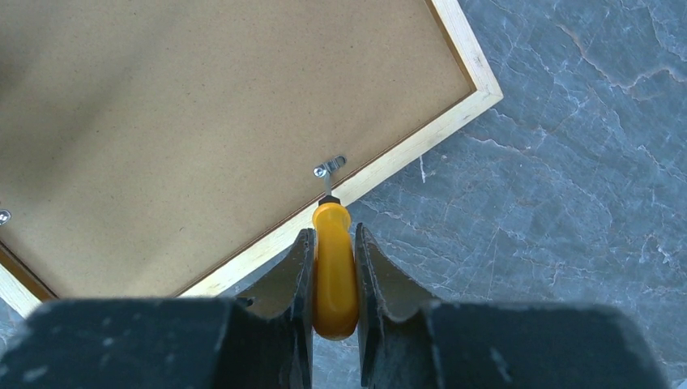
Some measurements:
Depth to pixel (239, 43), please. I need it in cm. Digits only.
21.6
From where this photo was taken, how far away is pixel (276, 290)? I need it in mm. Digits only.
82
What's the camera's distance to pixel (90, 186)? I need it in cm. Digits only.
21.8
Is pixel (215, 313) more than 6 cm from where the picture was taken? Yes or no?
no
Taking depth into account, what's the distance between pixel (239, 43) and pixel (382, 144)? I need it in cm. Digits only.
11.2
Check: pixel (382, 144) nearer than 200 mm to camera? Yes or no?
no
